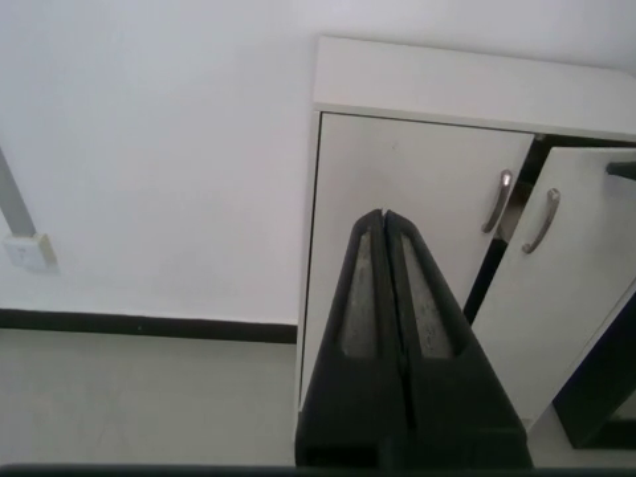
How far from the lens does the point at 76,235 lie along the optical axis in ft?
2.856

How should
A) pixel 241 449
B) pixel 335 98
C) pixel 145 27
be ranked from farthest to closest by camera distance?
pixel 241 449 → pixel 145 27 → pixel 335 98

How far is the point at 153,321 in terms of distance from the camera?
1003 millimetres

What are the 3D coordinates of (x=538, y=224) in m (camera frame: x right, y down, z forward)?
(0.274, -0.017, 0.518)

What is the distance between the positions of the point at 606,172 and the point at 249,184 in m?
0.552

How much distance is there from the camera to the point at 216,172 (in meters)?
0.776

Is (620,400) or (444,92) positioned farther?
(620,400)

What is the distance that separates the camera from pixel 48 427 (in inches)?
35.04

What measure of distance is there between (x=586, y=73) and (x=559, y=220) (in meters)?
0.264

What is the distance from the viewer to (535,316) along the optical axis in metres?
0.624

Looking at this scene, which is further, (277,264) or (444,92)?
(277,264)

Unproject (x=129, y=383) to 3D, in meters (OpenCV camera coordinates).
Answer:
(-0.405, 0.313, 0.956)

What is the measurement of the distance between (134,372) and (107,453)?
176mm

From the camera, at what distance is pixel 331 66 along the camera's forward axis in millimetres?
512

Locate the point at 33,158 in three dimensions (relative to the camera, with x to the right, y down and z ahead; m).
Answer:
(-0.482, -0.136, 0.770)

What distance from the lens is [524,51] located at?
0.638m

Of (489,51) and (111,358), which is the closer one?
(489,51)

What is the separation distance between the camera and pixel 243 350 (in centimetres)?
101.8

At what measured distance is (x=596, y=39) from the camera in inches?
24.54

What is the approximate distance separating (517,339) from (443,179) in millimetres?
341

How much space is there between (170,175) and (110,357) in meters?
0.476

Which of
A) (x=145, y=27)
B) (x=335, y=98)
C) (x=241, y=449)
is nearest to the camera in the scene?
(x=335, y=98)
